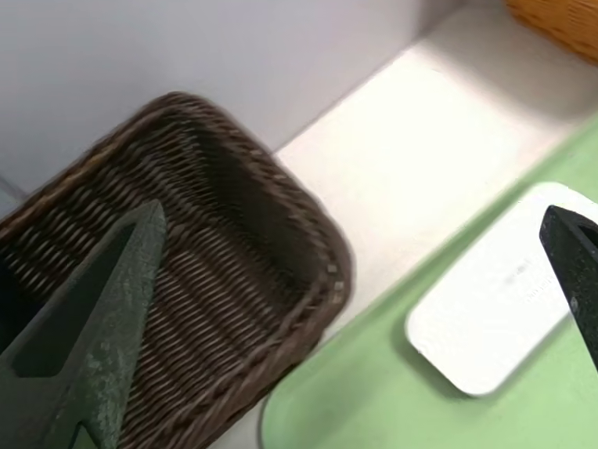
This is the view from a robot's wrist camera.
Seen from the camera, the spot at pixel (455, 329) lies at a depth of 10 inches.
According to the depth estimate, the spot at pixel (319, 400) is 12 inches from the camera.
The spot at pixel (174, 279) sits 15 inches from the camera.
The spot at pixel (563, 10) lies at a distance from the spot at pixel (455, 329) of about 9 inches.
